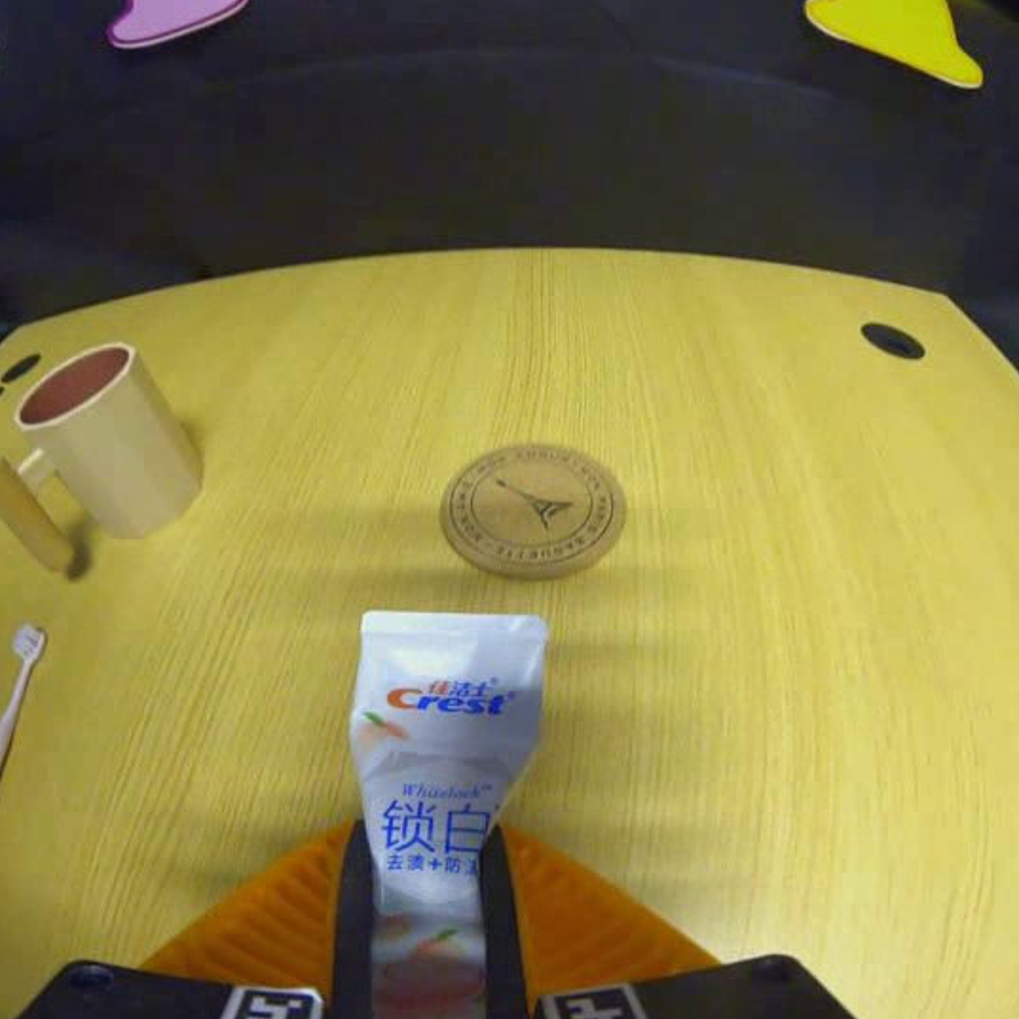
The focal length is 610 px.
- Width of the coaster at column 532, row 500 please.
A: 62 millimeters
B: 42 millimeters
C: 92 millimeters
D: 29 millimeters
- C
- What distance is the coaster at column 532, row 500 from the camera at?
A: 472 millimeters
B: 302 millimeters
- B
